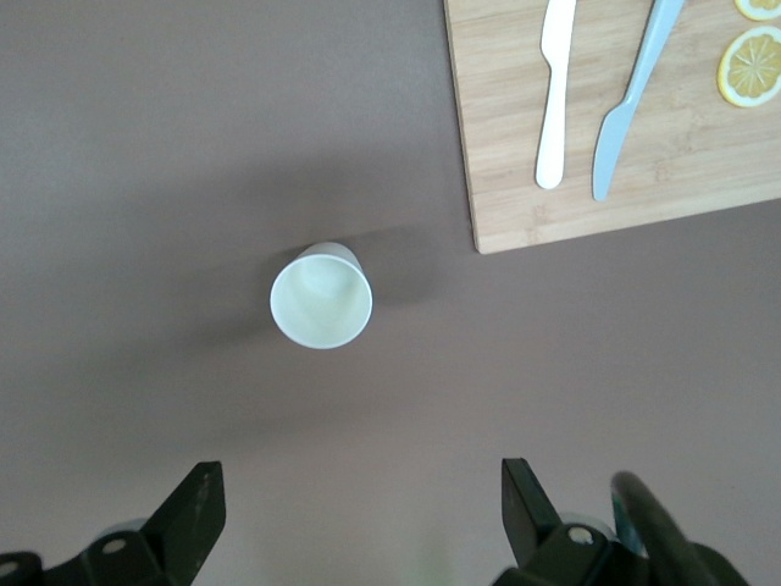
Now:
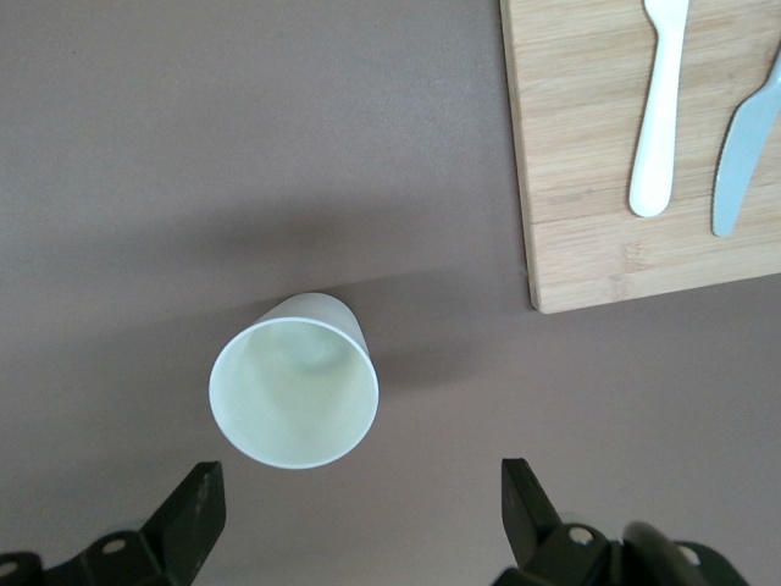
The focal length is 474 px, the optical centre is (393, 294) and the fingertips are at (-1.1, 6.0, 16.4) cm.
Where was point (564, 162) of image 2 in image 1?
[492, 153]
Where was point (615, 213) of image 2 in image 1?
[527, 186]
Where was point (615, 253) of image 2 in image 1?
[529, 213]
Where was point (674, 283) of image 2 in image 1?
[569, 233]
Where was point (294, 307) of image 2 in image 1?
[317, 250]
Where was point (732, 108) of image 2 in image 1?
[602, 115]
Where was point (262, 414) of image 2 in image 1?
[300, 319]
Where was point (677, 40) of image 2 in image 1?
[564, 72]
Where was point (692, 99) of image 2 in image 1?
[575, 110]
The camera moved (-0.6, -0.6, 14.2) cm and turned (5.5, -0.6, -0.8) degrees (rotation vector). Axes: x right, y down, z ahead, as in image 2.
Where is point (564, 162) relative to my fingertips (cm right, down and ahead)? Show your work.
In image 1: (492, 153)
Lens distortion: small
With the camera's turn undone = (492, 153) rotated by (-5.5, 0.6, 0.8) degrees = (496, 202)
Disparity in x = 496 − 564 = -68 px
Pixels from centre = 496 − 393 = 103 px
Depth = (focal length × move right − pixels from centre × move ahead) / disparity = (474 × (-0.6) − 103 × 14.2) / (-68) = (-284.4 − 1462.6) / (-68) = -1747 / (-68) = 25.7 cm
Right of the camera = (x − centre x) × depth / focal length = (564 − 393) × 25.7 / 474 = 9.3 cm
Down from the camera = (y − centre y) × depth / focal length = (162 − 294) × 25.7 / 474 = -7.2 cm
Offset = (right, down, depth) − fingertips = (9.3, -7.2, 25.7) − (-1.1, 6.0, 16.4) = (10.4, -13.2, 9.3) cm
Between the fingers? no
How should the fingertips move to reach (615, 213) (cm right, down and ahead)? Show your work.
In image 1: (527, 186)
Lens distortion: small
With the camera's turn undone = (527, 186) rotated by (-5.5, 0.6, 0.8) degrees = (531, 235)
Disparity in x = 531 − 615 = -84 px
Pixels from centre = 531 − 393 = 138 px
Depth = (focal length × move right − pixels from centre × move ahead) / disparity = (474 × (-0.6) − 138 × 14.2) / (-84) = (-284.4 − 1959.6) / (-84) = -2244 / (-84) = 26.7 cm
Right of the camera ≈ 12.6 cm
Down from the camera ≈ -4.7 cm
Offset = (right, down, depth) − fingertips = (12.6, -4.7, 26.7) − (-1.1, 6.0, 16.4) = (13.7, -10.7, 10.3) cm
Between the fingers? no
